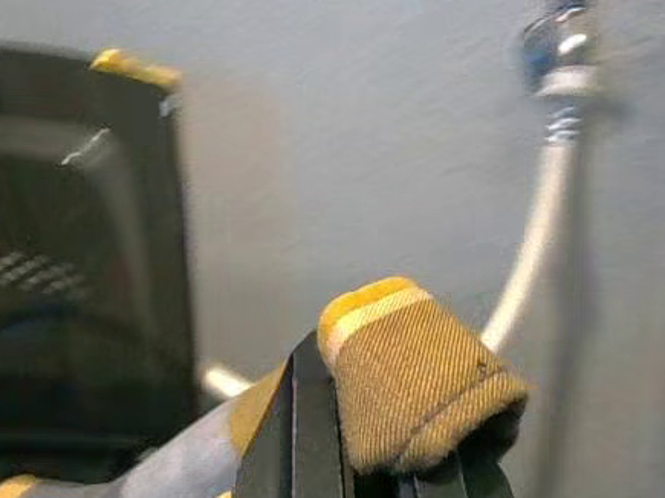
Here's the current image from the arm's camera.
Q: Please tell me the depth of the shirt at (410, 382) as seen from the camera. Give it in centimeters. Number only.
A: 7.6
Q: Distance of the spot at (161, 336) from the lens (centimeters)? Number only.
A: 38.5
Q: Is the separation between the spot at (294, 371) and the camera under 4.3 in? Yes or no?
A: Yes.
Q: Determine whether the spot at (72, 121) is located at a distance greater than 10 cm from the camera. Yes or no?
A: Yes.
